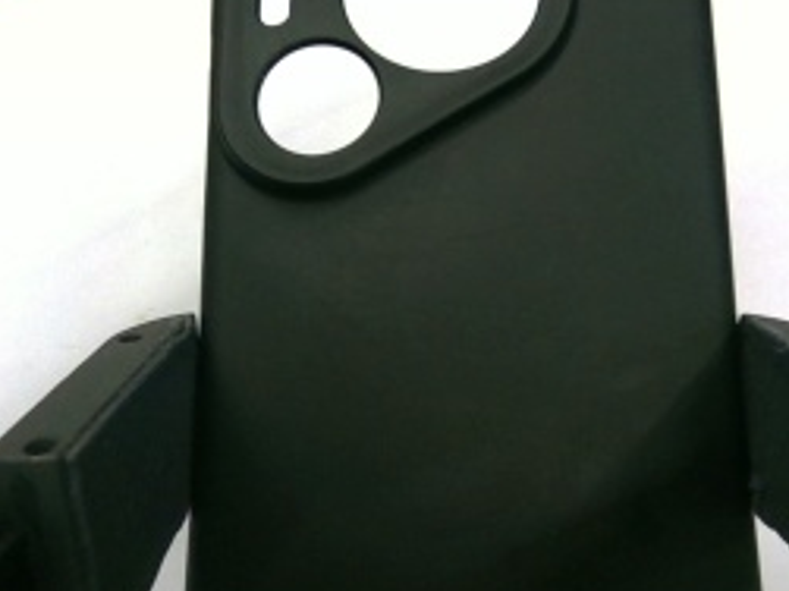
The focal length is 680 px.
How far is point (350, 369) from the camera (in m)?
0.082
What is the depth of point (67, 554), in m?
0.062
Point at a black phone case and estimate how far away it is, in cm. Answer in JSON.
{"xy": [469, 517], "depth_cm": 8.2}
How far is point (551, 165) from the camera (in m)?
0.087
